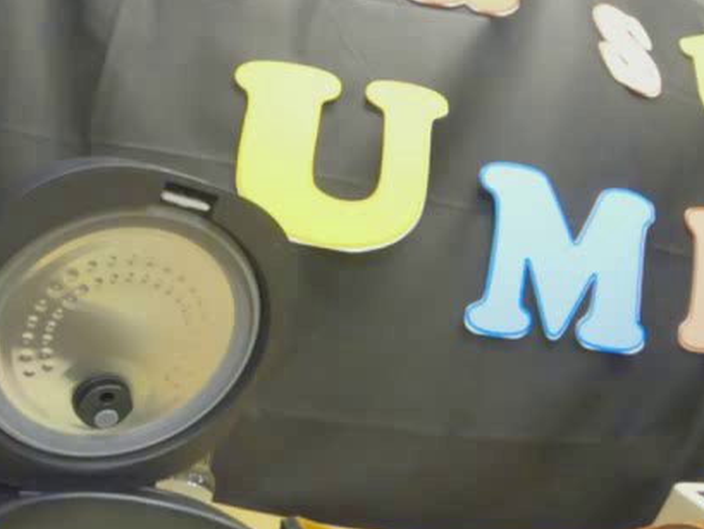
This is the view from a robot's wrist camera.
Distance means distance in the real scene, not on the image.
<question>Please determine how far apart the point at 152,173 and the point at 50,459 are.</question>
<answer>about 0.258 meters</answer>
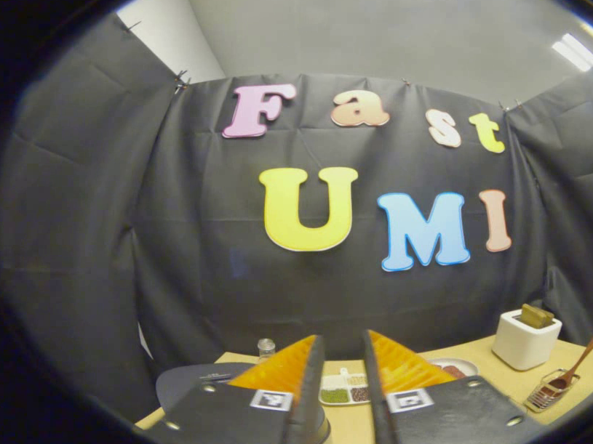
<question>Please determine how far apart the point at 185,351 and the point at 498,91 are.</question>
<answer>about 3.671 meters</answer>
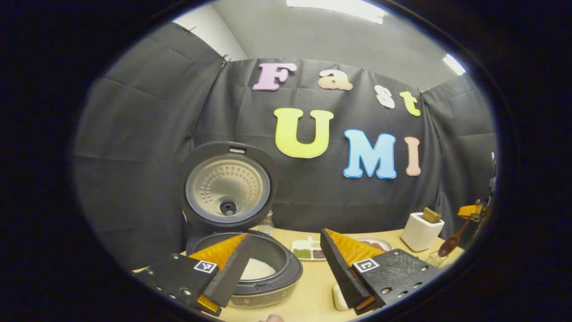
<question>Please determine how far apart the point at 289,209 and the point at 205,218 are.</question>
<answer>about 0.557 meters</answer>
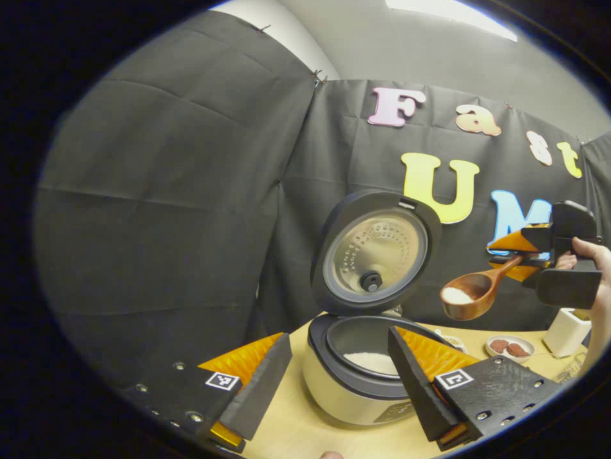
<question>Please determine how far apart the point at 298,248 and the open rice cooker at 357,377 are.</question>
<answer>about 0.766 meters</answer>
